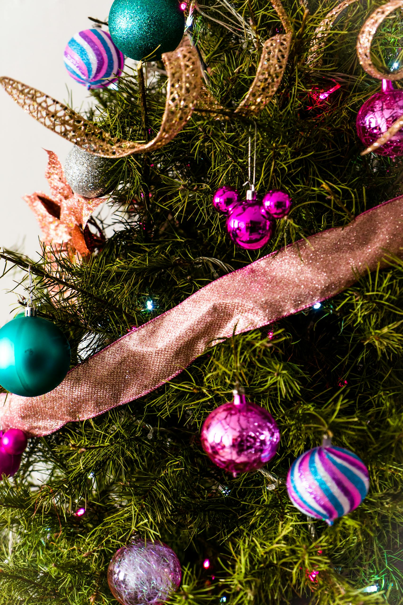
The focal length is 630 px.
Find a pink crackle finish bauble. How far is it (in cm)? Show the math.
Position in the image: (240, 435)
Endpoints: (201, 431), (279, 441)
Span in pixels = sqrt((279 - 201)^2 + (441 - 431)^2) = 79 px
Physical span ≈ 5.9 cm
Depth = focal length * physical span / span in pixels = 630 * 5.9 / 79 = 47.1 cm
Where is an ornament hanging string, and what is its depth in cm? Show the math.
Position in the image: (249, 161)
Endpoints: (252, 190), (254, 122)
Span in pixels = sqrt((254 - 252)^2 + (190 - 122)^2) = 68 px
Physical span ≈ 5.5 cm
Depth = focal length * physical span / span in pixels = 630 * 5.5 / 68 = 51.0 cm
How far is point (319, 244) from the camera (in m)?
0.53
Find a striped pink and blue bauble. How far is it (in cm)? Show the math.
Position in the image: (327, 483)
Endpoints: (287, 488), (368, 477)
Span in pixels = sqrt((368 - 287)^2 + (488 - 477)^2) = 82 px
Physical span ≈ 6.0 cm
Depth = focal length * physical span / span in pixels = 630 * 6.0 / 82 = 46.1 cm
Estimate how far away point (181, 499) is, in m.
0.58
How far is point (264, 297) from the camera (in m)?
0.53
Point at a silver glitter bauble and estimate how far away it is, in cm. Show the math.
Position in the image: (88, 173)
Endpoints: (68, 155), (108, 192)
Span in pixels = sqrt((108 - 68)^2 + (192 - 155)^2) = 54 px
Physical span ≈ 5.4 cm
Depth = focal length * physical span / span in pixels = 630 * 5.4 / 54 = 63.0 cm
